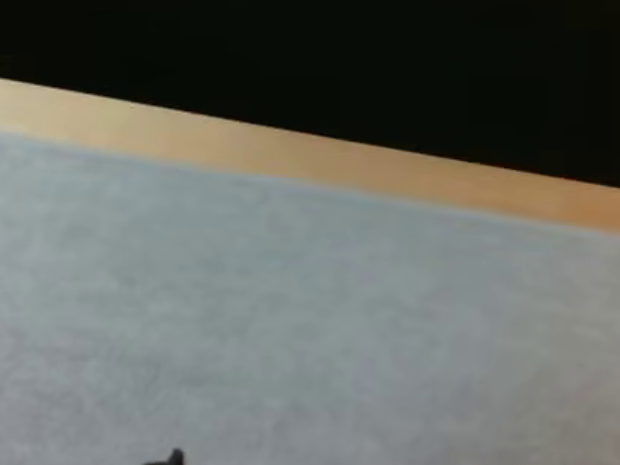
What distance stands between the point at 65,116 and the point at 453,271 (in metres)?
0.293

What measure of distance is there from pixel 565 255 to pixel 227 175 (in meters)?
0.218

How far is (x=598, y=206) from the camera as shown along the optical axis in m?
0.542

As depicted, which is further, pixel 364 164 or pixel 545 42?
pixel 545 42

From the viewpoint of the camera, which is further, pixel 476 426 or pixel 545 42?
pixel 545 42

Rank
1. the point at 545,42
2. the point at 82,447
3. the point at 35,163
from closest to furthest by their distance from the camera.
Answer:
the point at 82,447, the point at 35,163, the point at 545,42

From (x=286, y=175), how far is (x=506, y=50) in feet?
1.302

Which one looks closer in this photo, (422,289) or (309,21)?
(422,289)

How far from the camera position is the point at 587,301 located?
19.86 inches

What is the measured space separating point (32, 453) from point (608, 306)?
322 mm

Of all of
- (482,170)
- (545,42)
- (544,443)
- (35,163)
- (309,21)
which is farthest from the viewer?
(309,21)

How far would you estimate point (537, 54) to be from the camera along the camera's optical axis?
886 millimetres

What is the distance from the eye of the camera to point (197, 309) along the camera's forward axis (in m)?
0.537

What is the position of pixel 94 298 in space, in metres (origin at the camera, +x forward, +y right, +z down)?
(0.552, -0.126, 0.039)

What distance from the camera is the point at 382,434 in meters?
0.476

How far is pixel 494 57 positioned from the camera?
907 millimetres

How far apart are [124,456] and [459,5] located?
55.9 centimetres

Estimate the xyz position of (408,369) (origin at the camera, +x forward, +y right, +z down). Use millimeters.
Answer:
(495, 54, 75)

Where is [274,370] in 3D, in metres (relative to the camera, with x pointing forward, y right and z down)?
(0.506, -0.020, 0.076)

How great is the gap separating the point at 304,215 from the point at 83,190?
0.146 m

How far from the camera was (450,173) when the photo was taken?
0.572 m

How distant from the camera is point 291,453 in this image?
47.7cm

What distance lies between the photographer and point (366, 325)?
1.690 feet
